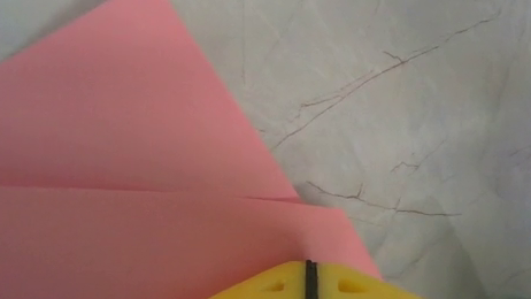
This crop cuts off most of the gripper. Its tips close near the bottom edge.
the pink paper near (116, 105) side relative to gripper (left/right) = left
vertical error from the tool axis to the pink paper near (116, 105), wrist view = 4.1 cm up
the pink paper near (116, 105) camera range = 7.6 cm
